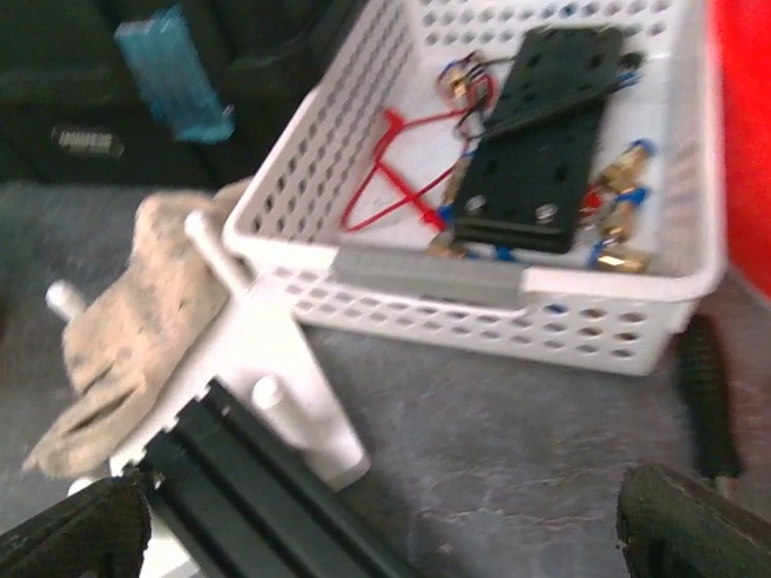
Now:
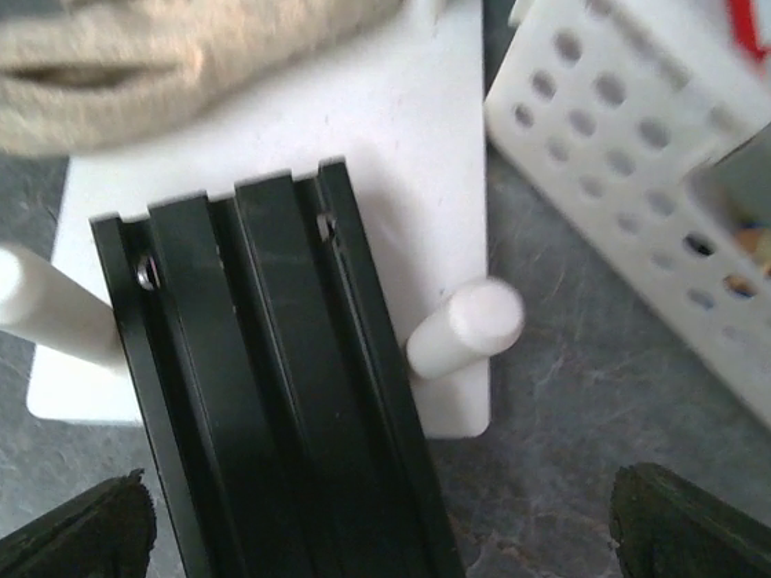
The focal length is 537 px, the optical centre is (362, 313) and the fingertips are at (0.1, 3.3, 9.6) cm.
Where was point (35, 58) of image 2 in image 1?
[75, 420]
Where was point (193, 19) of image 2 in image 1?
[134, 364]
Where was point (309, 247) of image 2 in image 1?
[218, 422]
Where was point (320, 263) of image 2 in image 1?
[227, 426]
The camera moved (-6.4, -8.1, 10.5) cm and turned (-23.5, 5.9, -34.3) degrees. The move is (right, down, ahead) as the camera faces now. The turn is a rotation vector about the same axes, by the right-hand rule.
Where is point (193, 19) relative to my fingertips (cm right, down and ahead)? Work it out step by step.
Same point in image 1: (134, 364)
Lens distortion: small
With the camera's turn undone = (134, 364) rotated by (23.5, -5.9, 34.3) degrees = (124, -35)
Shift in x = 124 - 193 = -69 px
Pixels from centre = 124 - 362 = -238 px
Depth = (focal length × move right - pixels from centre × move ahead) / shift = (537 × (-6.4) - (-238) × 10.5) / (-69) = (-3436.8 - (-2499)) / (-69) = -937.8 / (-69) = 13.6 cm
Right of the camera = (x - centre x) × depth / focal length = (193 - 362) × 13.6 / 537 = -4.3 cm
Down from the camera = (y - centre y) × depth / focal length = (19 - 313) × 13.6 / 537 = -7.4 cm
Offset = (right, down, depth) - fingertips = (-4.3, -7.4, 13.6) - (0.1, 3.3, 9.6) = (-4.4, -10.7, 4.0) cm
Between the fingers? no
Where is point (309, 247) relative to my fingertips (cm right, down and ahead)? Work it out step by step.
Same point in image 1: (218, 422)
Lens distortion: small
With the camera's turn undone = (218, 422) rotated by (23.5, -5.9, 34.3) degrees = (181, 85)
Shift in y = 85 - 247 = -162 px
Pixels from centre = 85 - 313 = -228 px
Depth = (focal length × move down - pixels from centre × move ahead) / shift = (537 × (-8.1) - (-228) × 10.5) / (-162) = (-4349.7 - (-2394)) / (-162) = -1955.7 / (-162) = 12.1 cm
Right of the camera = (x - centre x) × depth / focal length = (309 - 362) × 12.1 / 537 = -1.2 cm
Down from the camera = (y - centre y) × depth / focal length = (247 - 313) × 12.1 / 537 = -1.5 cm
Offset = (right, down, depth) - fingertips = (-1.2, -1.5, 12.1) - (0.1, 3.3, 9.6) = (-1.3, -4.8, 2.5) cm
Between the fingers? no
